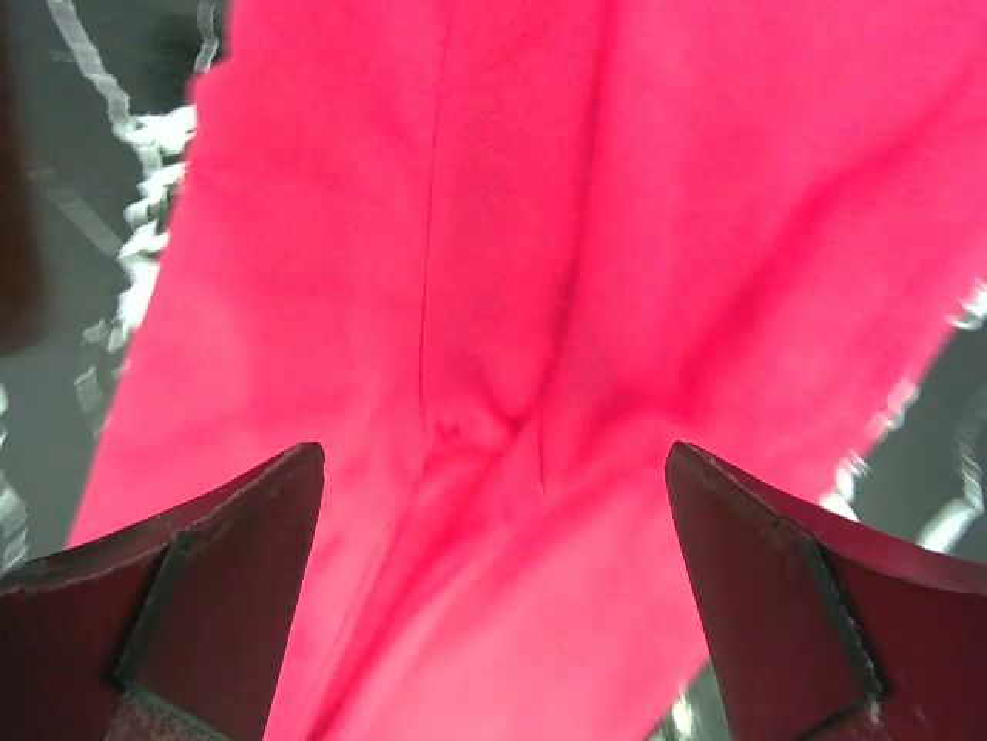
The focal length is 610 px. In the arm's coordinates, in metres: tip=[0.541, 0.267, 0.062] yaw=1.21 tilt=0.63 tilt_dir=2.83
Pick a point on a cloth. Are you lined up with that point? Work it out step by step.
Cloth: pixel (501, 247)
Going straight down, the gripper lands at: (498, 407)
Gap right in the image ≈ 0.001 m
Gap up in the image ≈ 0.048 m
Image right, in the arm's axes = (cos(yaw), sin(yaw)) = (cos(1.21), sin(1.21)) = (0.353, 0.936)
Image up, in the arm's axes = (-sin(yaw), cos(yaw)) = (-0.936, 0.353)
Move = gap right * image right + gap up * image up = 0.001 * (0.353, 0.936) + 0.048 * (-0.936, 0.353) = (-0.045, 0.018) m
Goal = tip + move = (0.541, 0.267) + (-0.045, 0.018) = (0.496, 0.285) m
Distance to move = sqrt((-0.045)^2 + 0.018^2) = 0.048 m
Lined up (within 0.02 m)? 0.048 >= 0.02, so no
